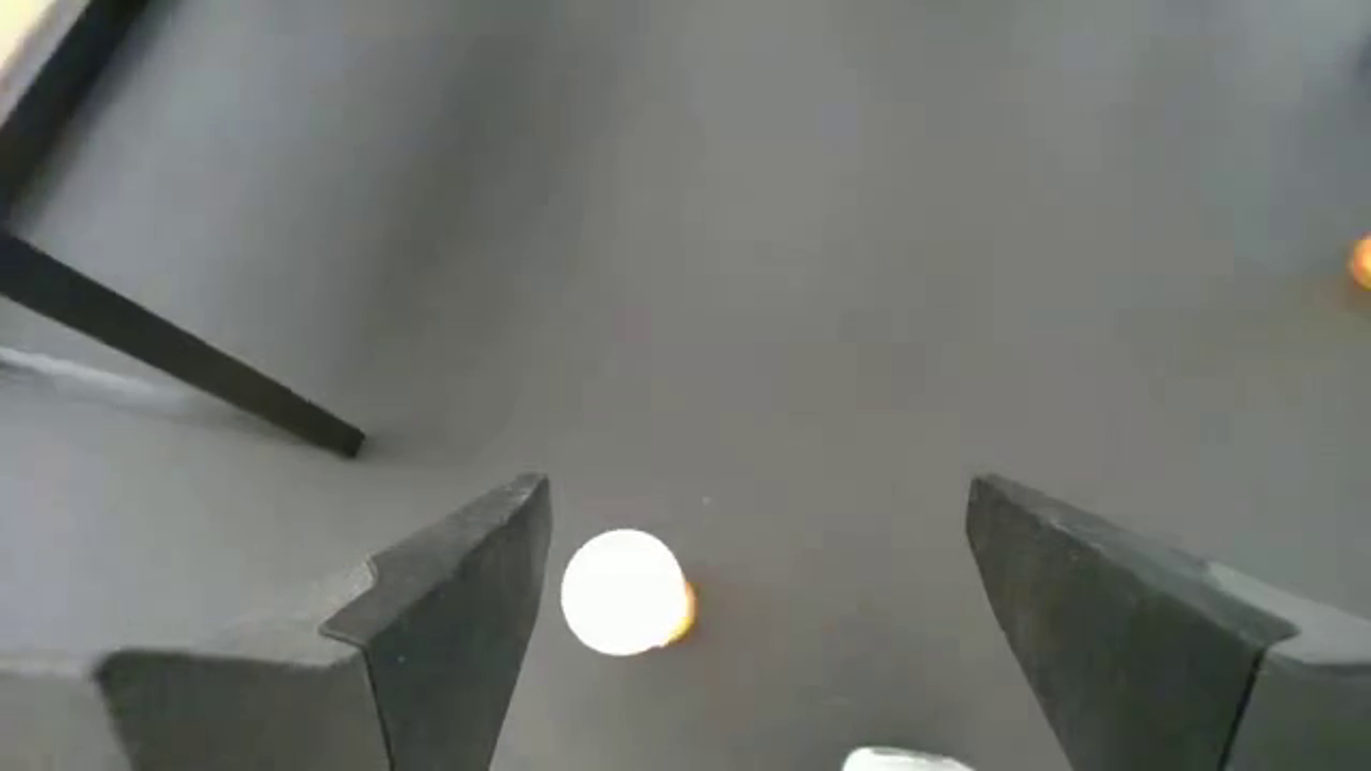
Find the true width of the orange bottle @ (x=622, y=592). Report lengths in cm. No need to be exact. 3 centimetres
The orange bottle @ (x=622, y=592) is how far from the camera? Report lengths in cm. No need to be exact. 15 centimetres
